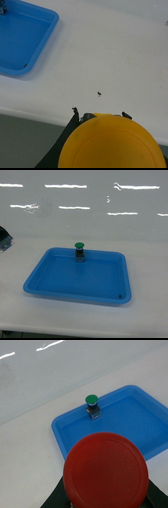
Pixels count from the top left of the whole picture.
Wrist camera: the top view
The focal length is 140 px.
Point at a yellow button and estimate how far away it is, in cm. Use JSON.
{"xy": [111, 144], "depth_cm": 6.2}
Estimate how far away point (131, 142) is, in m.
0.063
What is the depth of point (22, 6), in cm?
41.8
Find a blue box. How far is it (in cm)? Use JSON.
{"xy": [17, 45], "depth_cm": 36.4}
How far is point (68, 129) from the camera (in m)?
0.081
